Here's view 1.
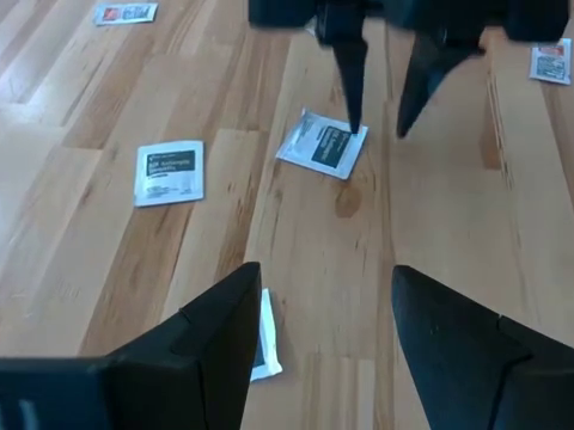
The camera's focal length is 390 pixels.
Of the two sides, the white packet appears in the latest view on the left.
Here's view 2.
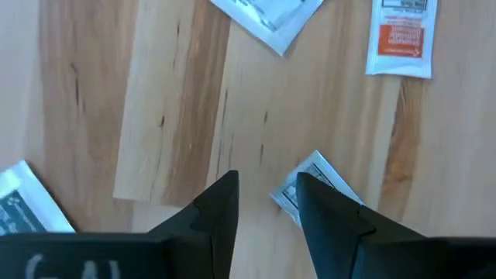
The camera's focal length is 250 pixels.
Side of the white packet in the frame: right.
